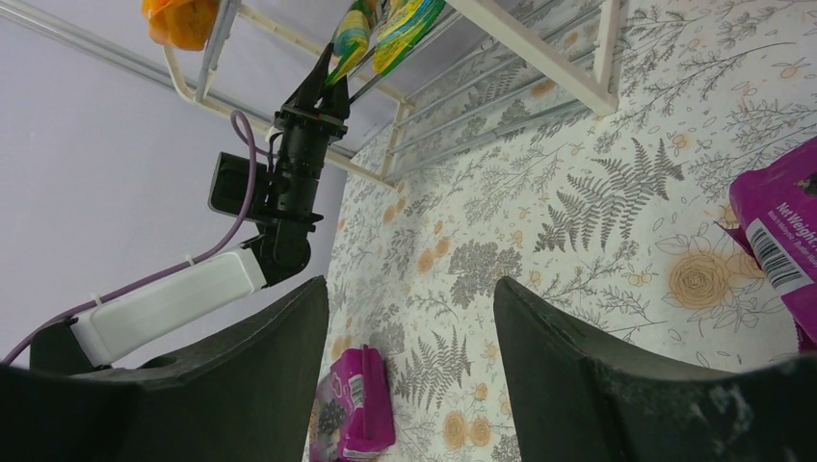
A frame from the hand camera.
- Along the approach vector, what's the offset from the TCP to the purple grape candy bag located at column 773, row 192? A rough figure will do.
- 8 cm
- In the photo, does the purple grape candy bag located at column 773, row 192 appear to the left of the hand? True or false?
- false
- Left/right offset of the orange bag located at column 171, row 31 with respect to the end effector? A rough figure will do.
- 25 cm to the left
